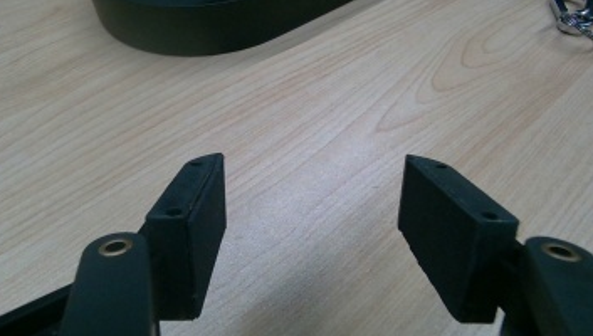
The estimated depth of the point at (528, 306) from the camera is 6.4 centimetres.
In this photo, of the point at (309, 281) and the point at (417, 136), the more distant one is the point at (417, 136).
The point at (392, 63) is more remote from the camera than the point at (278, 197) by 5.6 centimetres.
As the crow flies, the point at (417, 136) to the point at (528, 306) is 12.0 centimetres.
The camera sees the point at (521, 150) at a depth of 17.3 centimetres.
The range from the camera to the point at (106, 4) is 19.8 centimetres.
